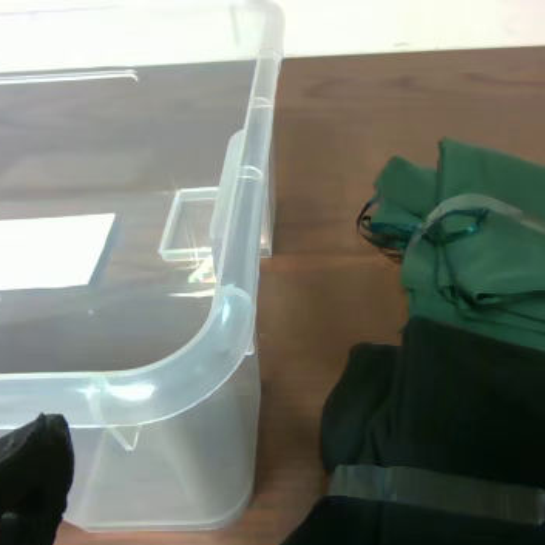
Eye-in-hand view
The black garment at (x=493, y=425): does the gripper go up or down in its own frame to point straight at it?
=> Down.
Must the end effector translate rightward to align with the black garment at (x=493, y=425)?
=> yes
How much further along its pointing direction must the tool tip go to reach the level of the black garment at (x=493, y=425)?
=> Approximately 8.2 cm.
